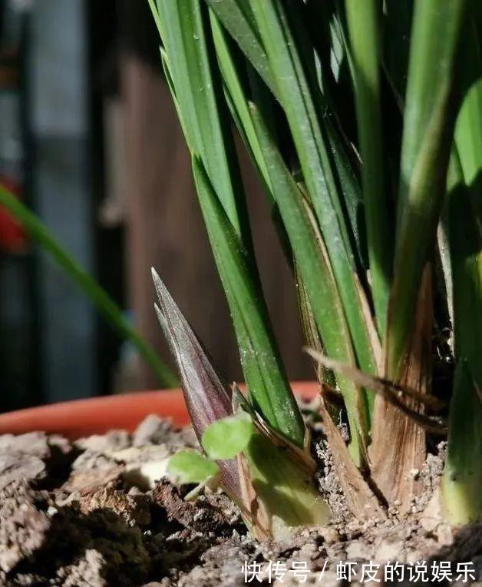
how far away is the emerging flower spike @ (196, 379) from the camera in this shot about 18.0cm
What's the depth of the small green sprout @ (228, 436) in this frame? about 16.6cm
